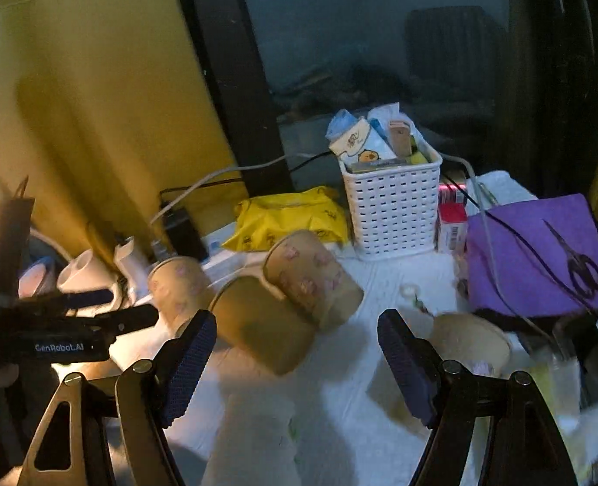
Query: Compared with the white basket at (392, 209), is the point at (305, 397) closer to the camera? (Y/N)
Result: Y
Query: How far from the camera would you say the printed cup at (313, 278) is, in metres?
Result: 0.234
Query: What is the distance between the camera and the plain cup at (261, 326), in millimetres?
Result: 214
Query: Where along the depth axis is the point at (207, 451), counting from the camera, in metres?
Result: 0.172
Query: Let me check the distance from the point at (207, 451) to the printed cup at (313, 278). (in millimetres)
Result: 188
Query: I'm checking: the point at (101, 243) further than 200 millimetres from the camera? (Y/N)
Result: Y
